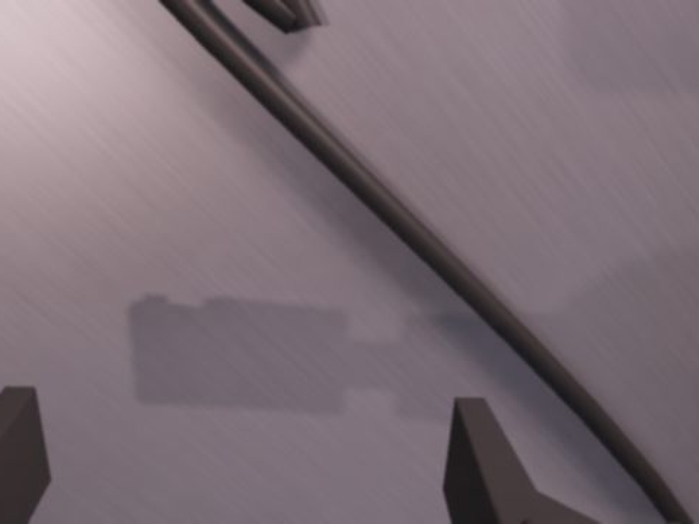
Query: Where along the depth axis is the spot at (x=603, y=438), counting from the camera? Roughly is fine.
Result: 150 millimeters
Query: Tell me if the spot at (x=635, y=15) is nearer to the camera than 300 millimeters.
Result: yes
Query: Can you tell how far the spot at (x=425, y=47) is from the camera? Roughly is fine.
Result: 119 millimeters
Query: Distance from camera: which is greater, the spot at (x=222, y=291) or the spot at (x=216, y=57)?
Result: the spot at (x=222, y=291)
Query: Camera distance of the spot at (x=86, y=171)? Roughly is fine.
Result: 125 millimeters
